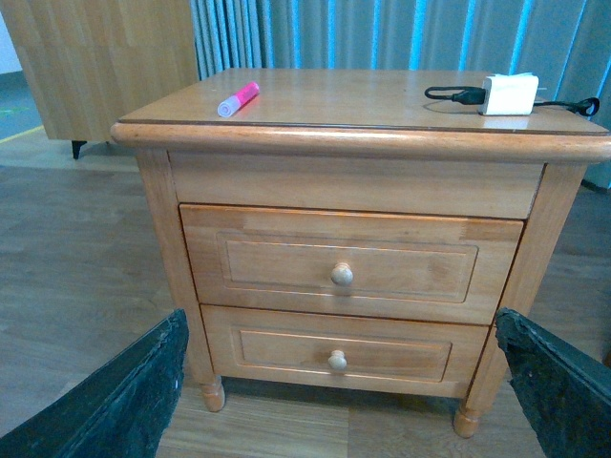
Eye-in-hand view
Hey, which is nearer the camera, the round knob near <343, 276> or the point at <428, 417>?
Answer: the round knob near <343, 276>
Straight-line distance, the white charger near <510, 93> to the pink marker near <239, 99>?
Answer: about 10.6 inches
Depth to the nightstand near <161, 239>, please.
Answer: about 17.6 inches
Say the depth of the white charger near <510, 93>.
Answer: about 14.3 inches
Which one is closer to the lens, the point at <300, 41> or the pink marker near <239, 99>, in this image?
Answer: the pink marker near <239, 99>
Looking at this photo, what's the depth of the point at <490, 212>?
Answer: about 15.0 inches
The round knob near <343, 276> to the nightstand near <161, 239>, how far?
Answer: about 8.5 inches
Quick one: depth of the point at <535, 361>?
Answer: about 3.3 inches
